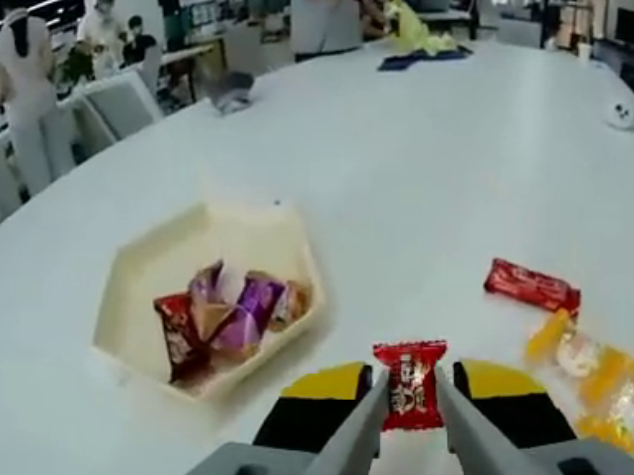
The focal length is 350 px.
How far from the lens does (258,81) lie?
3.268 ft

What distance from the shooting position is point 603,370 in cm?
15.7

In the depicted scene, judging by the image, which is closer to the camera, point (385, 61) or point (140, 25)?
point (385, 61)

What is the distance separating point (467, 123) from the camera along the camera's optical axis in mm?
535

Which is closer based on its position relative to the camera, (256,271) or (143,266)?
(256,271)

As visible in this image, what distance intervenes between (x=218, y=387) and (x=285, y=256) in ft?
0.46

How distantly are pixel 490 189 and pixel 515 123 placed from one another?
0.26 metres

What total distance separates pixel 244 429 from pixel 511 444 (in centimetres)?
19.3

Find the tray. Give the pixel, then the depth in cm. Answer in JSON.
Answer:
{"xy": [135, 289], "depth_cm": 30.2}

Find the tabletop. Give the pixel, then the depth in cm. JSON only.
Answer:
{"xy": [413, 149], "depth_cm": 47.5}

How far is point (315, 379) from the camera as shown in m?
0.10

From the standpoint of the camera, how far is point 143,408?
219 mm

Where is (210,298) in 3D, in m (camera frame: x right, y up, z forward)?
(-0.083, -0.047, 0.257)

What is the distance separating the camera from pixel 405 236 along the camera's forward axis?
1.078ft

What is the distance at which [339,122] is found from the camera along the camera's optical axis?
1.964 ft

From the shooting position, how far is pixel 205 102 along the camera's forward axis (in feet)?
2.89

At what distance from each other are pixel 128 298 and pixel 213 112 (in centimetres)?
61.1

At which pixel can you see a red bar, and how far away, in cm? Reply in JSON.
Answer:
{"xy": [531, 284], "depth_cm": 23.4}

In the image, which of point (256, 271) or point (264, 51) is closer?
point (256, 271)

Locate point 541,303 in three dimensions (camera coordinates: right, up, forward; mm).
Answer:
(169, -57, 225)
